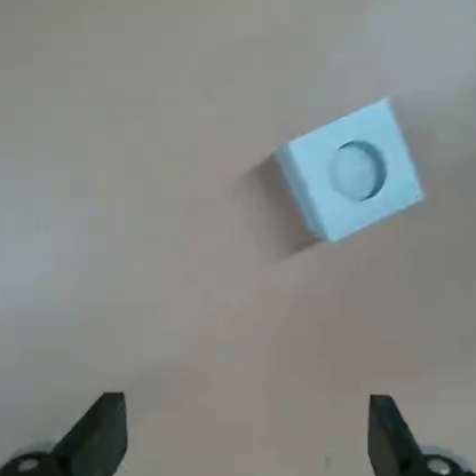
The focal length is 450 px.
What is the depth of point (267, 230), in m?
0.435
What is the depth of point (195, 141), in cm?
41.5
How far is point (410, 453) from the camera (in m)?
0.106
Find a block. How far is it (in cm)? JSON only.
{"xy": [348, 172], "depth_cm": 36.5}
